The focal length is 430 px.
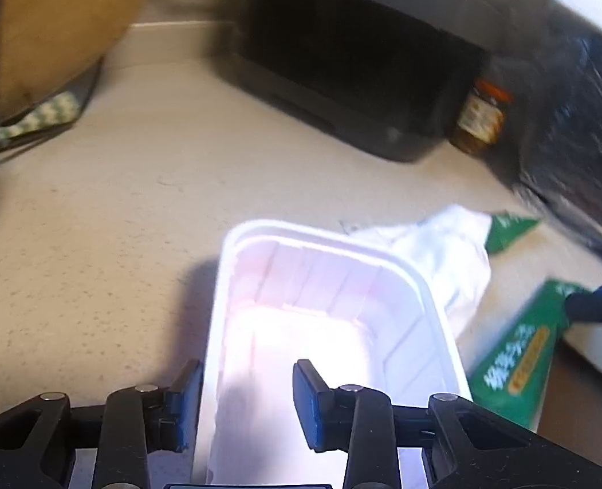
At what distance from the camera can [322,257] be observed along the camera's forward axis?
0.23 metres

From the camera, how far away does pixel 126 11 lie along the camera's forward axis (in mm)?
341

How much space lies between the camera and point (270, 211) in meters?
0.34

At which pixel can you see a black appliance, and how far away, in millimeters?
[359, 48], 434 millimeters

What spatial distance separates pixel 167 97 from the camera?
0.46 metres

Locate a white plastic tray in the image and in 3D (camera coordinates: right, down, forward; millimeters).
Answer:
[337,300], at (21, 32, 246)

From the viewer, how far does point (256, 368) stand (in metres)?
0.21

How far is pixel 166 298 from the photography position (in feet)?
0.80

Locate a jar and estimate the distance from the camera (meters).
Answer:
(483, 117), 0.592 meters

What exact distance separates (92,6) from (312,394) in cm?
37.6

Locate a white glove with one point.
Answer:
[445, 255]

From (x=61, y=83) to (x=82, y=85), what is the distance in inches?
1.69

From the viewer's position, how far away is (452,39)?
0.41 m

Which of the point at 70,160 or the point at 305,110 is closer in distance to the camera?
the point at 70,160

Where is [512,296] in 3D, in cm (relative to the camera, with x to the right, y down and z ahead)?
(19.8, 4.4, 37.1)

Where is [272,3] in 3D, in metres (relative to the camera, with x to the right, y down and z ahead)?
(-0.025, -0.285, 0.459)

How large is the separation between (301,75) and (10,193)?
338 mm

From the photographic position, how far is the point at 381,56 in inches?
16.95

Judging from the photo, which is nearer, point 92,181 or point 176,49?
point 92,181

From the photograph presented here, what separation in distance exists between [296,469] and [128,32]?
539mm

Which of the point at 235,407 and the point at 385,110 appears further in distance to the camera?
the point at 385,110
